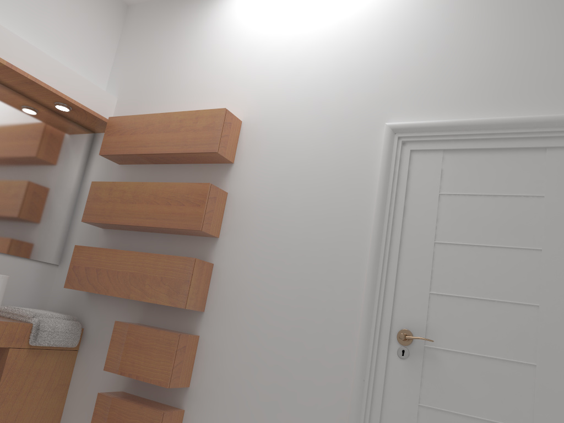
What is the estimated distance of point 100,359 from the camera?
105 inches

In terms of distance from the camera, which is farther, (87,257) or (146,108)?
(146,108)

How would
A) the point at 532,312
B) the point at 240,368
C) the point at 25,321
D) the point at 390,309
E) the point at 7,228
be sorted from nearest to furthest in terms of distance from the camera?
the point at 532,312 < the point at 390,309 < the point at 240,368 < the point at 25,321 < the point at 7,228

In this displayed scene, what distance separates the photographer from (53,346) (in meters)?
2.62

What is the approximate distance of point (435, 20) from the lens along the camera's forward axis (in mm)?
2300

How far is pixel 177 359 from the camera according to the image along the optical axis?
7.48 ft

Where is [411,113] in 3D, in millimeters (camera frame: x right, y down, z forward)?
(589, -448, 2226)

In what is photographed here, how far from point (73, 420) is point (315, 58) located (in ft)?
7.65

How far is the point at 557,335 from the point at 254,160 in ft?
5.12

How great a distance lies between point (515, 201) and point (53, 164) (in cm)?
254

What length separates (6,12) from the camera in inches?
106

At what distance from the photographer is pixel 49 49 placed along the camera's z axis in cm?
293

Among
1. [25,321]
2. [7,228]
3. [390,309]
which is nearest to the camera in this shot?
[390,309]

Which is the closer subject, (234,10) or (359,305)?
(359,305)

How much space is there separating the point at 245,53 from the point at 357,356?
178cm

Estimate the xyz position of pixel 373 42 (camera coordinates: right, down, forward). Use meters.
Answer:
(0.45, -0.84, 2.42)

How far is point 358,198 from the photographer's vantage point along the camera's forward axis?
7.32 feet

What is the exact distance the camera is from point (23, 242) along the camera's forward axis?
9.25ft

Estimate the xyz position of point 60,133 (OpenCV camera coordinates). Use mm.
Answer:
(-1362, -482, 3000)

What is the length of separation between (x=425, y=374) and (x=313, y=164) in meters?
1.07

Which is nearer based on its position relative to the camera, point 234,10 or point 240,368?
point 240,368

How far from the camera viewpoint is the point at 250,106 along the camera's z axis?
268 centimetres

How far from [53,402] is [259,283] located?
135 centimetres
